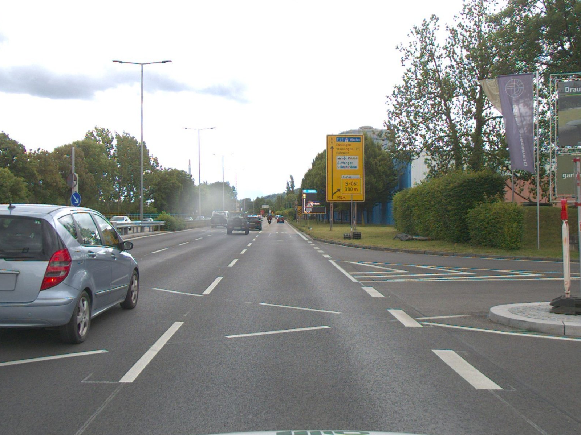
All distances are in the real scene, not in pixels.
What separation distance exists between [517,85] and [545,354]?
64.4ft

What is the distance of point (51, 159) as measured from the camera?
7901 cm

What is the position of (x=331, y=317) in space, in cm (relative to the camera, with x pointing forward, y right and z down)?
(918, 64, 148)

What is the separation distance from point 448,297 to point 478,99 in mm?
27723

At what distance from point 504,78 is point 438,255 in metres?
7.60

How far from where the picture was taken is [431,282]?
14118mm

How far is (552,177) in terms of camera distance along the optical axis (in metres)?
23.6

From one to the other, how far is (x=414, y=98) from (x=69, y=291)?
37.7 meters

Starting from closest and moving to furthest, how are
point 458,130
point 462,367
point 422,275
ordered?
1. point 462,367
2. point 422,275
3. point 458,130

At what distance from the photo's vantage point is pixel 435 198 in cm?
3129

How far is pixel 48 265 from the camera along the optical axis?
235 inches

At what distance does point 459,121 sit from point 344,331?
40.0m

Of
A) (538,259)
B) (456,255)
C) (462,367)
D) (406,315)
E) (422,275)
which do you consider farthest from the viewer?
(456,255)

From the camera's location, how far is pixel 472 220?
26.6 metres

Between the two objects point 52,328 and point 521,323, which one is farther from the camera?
point 521,323

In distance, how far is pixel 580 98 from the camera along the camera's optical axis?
23.4 m

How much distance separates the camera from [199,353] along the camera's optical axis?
6655mm

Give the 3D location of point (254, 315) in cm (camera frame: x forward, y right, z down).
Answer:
(926, -57, 147)

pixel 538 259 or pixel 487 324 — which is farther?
pixel 538 259

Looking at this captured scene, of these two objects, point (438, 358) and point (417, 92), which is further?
point (417, 92)

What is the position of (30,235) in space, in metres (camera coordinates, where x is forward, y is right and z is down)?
(5.91, -2.62, 0.17)

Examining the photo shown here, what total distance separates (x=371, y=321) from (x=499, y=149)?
2980 cm

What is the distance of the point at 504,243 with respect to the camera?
2402cm
